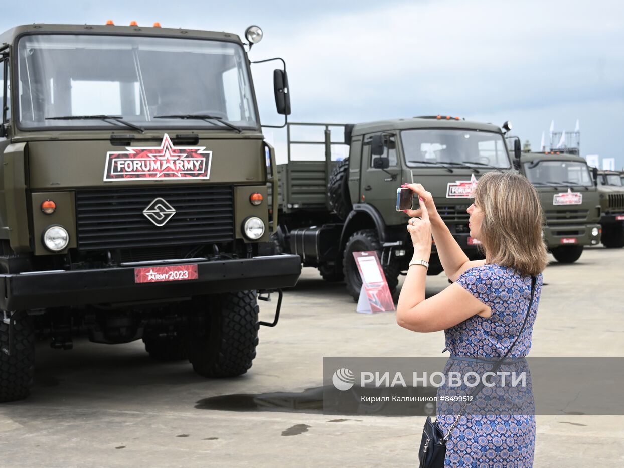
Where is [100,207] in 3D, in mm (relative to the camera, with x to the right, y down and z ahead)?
(-1548, -191, 6290)

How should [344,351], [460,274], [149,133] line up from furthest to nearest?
1. [344,351]
2. [149,133]
3. [460,274]

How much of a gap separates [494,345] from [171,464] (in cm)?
279

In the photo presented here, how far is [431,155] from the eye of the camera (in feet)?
39.5

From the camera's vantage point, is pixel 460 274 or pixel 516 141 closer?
pixel 460 274

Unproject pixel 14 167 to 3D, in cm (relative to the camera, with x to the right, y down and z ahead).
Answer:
(-209, -47, 606)

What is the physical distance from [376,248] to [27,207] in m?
6.60

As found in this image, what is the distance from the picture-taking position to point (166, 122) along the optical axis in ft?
21.8

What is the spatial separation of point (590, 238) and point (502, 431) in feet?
51.4

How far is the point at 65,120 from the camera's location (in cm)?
636

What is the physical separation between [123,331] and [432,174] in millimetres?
6091

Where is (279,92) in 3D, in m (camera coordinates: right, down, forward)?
(-0.28, -1.24, 7.50)

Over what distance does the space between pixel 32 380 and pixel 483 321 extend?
190 inches

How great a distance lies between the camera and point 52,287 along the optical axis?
591 cm

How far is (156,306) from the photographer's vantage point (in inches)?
266

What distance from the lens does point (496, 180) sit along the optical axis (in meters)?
2.74

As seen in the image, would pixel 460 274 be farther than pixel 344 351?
No

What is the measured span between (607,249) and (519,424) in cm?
2153

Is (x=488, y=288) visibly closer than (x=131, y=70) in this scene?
Yes

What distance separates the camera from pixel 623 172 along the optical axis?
1070 inches

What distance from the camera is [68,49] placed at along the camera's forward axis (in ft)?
21.6

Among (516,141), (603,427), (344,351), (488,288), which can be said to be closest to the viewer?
(488,288)

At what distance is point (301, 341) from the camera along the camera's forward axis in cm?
917
